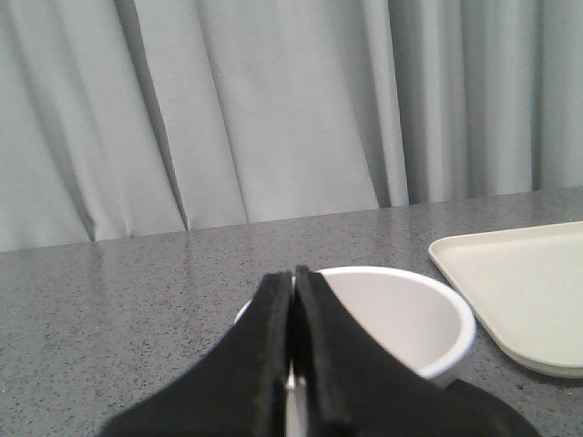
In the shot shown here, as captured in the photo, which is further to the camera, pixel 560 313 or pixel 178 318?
pixel 178 318

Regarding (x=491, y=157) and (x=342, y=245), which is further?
(x=491, y=157)

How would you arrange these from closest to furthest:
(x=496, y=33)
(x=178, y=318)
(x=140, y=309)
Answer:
1. (x=178, y=318)
2. (x=140, y=309)
3. (x=496, y=33)

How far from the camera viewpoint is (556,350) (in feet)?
0.912

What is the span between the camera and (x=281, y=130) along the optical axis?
2.055ft

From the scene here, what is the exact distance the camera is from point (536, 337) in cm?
29.4

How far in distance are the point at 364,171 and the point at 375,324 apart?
0.433m

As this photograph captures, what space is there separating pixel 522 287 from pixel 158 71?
0.481m

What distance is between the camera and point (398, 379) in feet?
0.222

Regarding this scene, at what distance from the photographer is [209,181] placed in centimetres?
62.8

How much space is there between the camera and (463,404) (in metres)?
0.061

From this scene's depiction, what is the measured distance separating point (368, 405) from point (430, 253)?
15.11 inches

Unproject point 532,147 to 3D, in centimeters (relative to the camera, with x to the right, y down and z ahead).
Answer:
(34.3, -7.3, 64.4)

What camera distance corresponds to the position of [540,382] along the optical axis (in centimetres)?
25.4

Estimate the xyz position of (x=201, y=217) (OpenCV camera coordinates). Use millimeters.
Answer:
(-131, 27, 646)

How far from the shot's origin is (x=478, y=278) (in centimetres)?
38.8

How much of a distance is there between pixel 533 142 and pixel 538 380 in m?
0.477

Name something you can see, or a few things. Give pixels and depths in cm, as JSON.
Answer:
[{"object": "white mug", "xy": [401, 314], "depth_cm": 21.5}]
